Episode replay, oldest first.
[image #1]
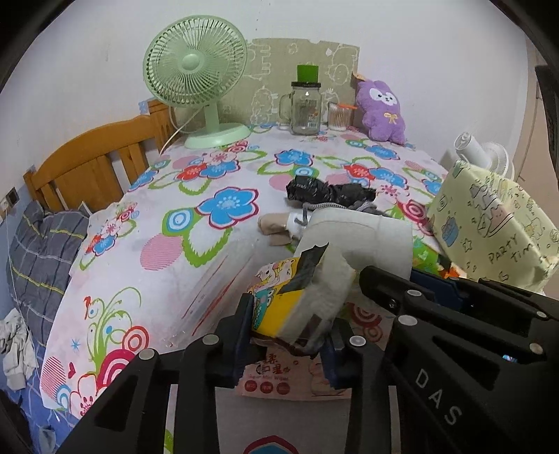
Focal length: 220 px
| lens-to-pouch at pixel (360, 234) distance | 0.132 m. |
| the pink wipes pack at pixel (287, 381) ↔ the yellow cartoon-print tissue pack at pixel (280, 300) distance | 0.072 m. |
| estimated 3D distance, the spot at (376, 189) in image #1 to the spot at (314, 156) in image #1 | 0.144 m. |
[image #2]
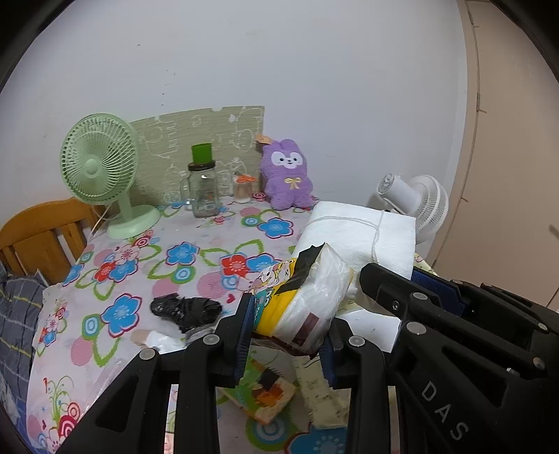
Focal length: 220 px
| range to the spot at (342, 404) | 0.115 m. |
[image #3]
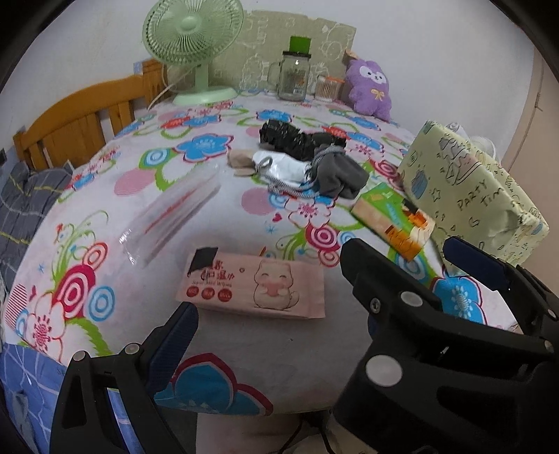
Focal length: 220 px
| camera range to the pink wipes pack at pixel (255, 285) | 0.127 m. |
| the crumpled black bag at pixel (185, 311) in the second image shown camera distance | 0.261 m. |
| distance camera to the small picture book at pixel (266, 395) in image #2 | 0.179 m. |
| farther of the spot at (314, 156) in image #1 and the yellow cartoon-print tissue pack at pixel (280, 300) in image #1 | The spot at (314, 156) in image #1. |
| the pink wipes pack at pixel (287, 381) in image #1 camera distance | 0.119 m. |
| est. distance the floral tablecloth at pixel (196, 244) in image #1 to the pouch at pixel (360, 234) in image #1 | 0.167 m. |
